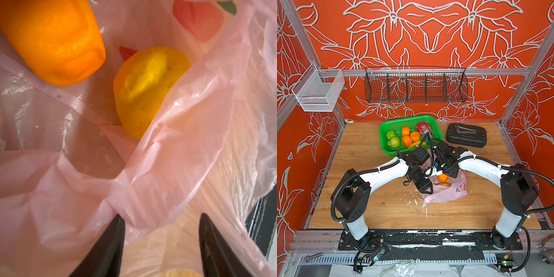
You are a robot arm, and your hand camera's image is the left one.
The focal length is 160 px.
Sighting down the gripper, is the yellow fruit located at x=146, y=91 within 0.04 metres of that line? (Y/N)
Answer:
N
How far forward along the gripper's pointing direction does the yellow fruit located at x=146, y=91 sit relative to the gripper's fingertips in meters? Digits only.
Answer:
0.046
